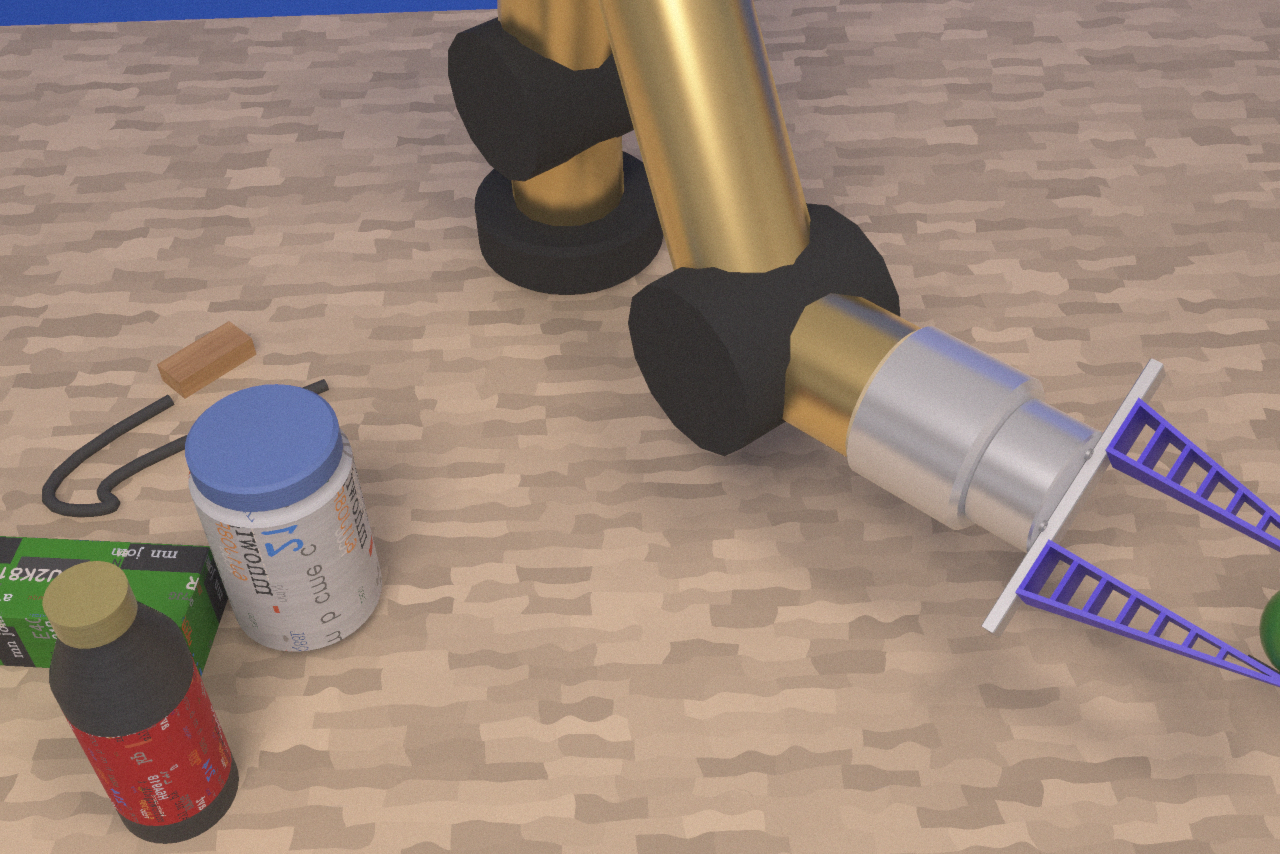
Q: Measure the surface at (1213, 392) to the bottle at (137, 706), straight line. I need it in centimeters.
A: About 55.8 centimeters.
Q: Work out how far the block at (206, 359) is from the camera's viewpoint. I need it in centimeters.
A: About 80.0 centimeters.
Q: Which lies at the greater depth: the surface at (1213, 392) or the bottle at (137, 706)?
A: The surface at (1213, 392).
Q: How far away does the jar at (284, 516) sit from the point where this was shot, in centimeters?
A: About 61.0 centimeters.
